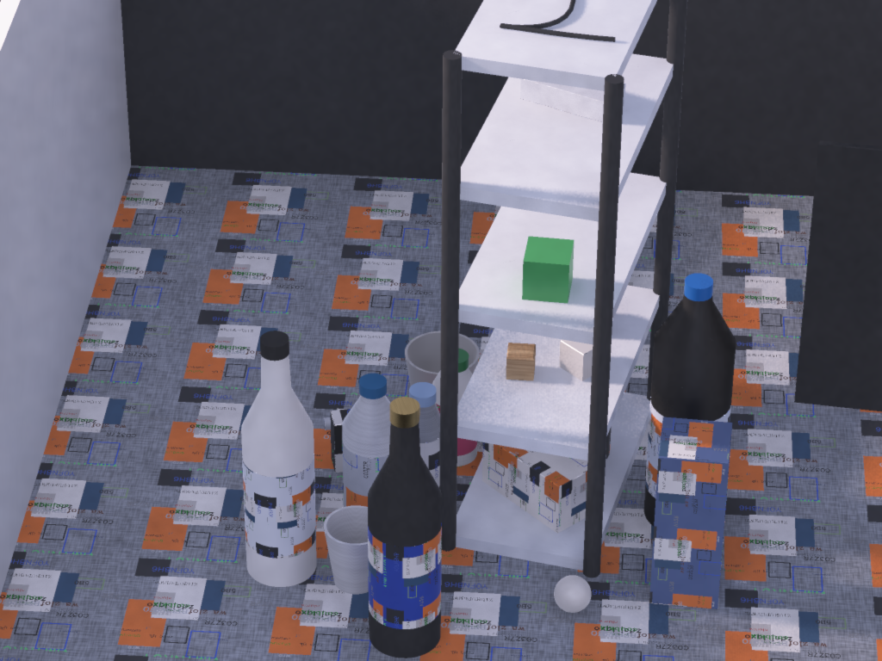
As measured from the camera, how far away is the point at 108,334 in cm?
355.9

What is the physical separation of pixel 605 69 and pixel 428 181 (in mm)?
1009

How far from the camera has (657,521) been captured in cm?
308.9

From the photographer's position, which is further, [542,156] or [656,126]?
[656,126]

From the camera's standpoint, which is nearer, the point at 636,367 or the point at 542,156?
the point at 542,156

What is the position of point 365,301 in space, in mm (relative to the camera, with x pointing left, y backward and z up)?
(93, -3620, 36)

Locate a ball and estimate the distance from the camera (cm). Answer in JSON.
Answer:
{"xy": [572, 594], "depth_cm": 311.7}

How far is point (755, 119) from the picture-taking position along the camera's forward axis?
376.5 centimetres

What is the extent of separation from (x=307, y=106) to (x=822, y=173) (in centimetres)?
93.8

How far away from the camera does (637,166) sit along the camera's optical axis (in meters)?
3.819

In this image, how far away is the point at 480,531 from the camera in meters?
3.229

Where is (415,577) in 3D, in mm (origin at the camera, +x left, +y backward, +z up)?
(26, -3020, -254)

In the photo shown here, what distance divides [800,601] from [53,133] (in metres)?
0.987

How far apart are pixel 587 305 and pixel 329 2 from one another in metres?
0.817

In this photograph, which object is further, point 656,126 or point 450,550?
point 656,126

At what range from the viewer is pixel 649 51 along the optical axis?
3.720 meters

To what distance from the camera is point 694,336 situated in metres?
3.112

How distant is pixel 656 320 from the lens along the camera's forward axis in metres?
3.362
